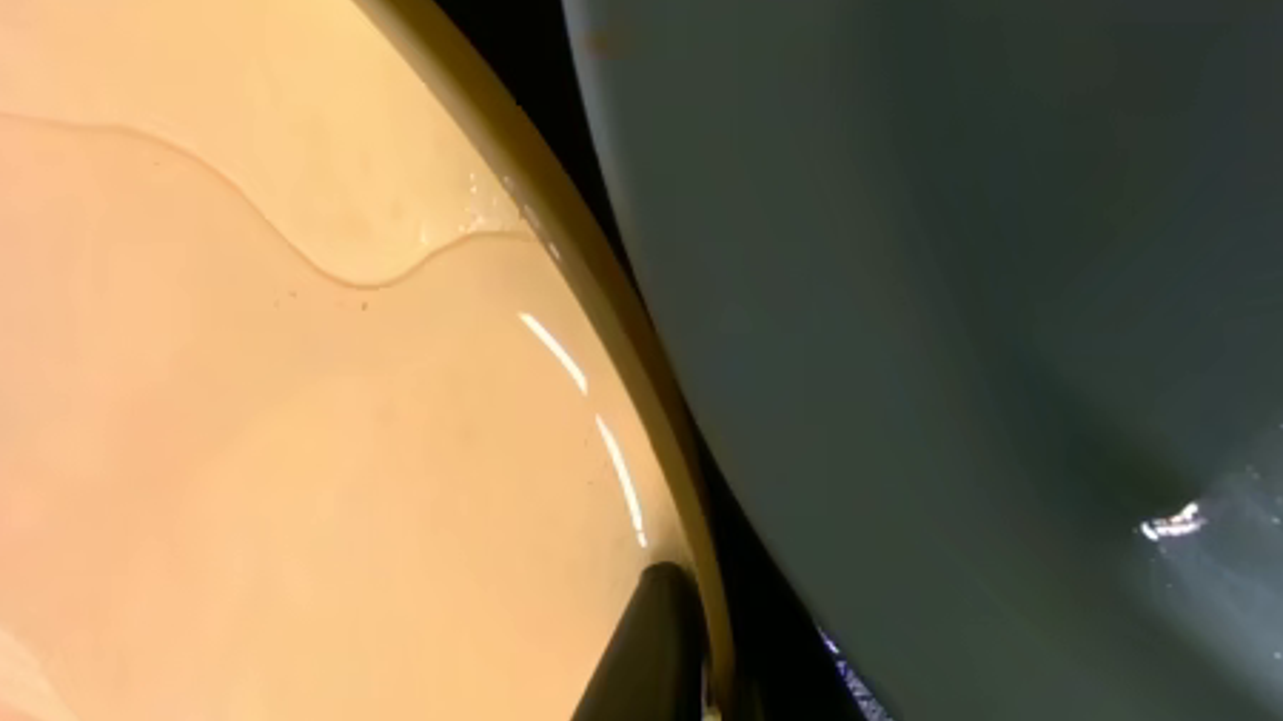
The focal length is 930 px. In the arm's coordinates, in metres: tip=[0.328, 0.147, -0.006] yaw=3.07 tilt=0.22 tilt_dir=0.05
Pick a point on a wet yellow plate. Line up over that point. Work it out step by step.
Wet yellow plate: pixel (158, 272)
Where the gripper would land: (702, 589)
Gap right in the picture ≈ -0.063 m
Gap up in the picture ≈ 0.031 m
Picture right, in the arm's axes = (cos(yaw), sin(yaw)) = (cos(3.07), sin(3.07)) = (-0.997, 0.072)
Picture up, in the arm's axes = (-sin(yaw), cos(yaw)) = (-0.072, -0.997)
Move = gap right * picture right + gap up * picture up = -0.063 * (-0.997, 0.072) + 0.031 * (-0.072, -0.997) = (0.061, -0.035) m
Target = tip + move = (0.328, 0.147) + (0.061, -0.035) = (0.389, 0.112) m
Length of the move = sqrt(0.061^2 + (-0.035)^2) = 0.070 m
Lined up before the move (within 0.02 m)? 0.070 >= 0.02, so no
